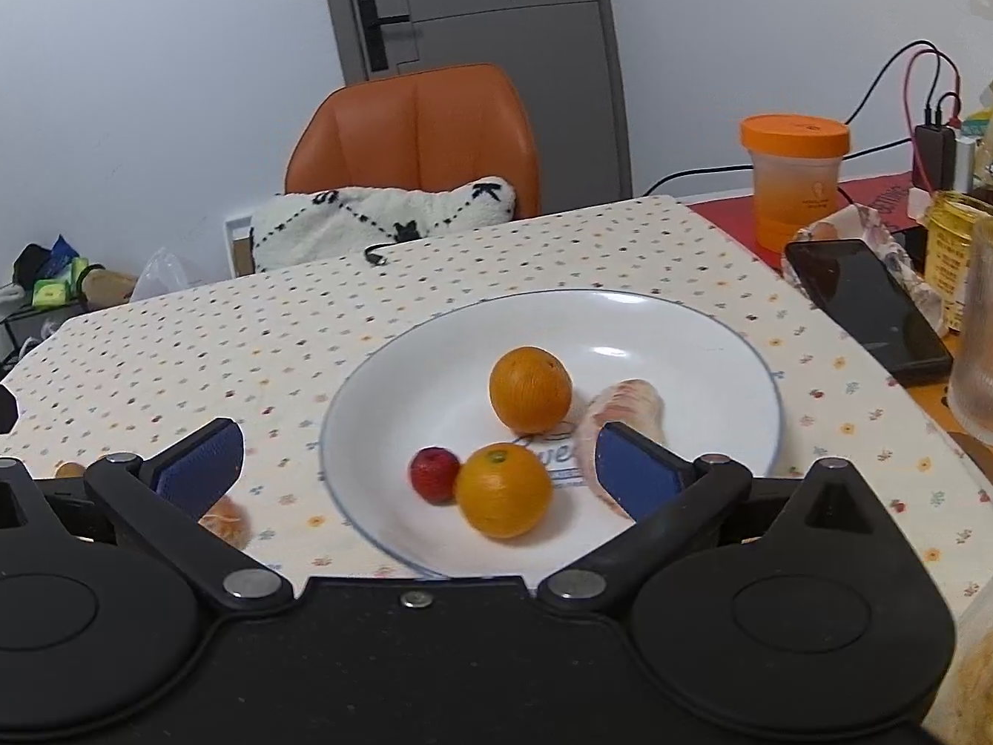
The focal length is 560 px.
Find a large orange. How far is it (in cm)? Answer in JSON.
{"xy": [501, 489], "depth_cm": 19.8}
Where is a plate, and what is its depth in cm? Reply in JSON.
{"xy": [419, 392], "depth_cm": 29.7}
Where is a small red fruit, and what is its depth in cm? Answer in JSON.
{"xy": [431, 469], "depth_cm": 23.1}
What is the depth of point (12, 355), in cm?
175.7
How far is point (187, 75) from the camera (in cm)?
158.8
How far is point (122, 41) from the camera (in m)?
1.514
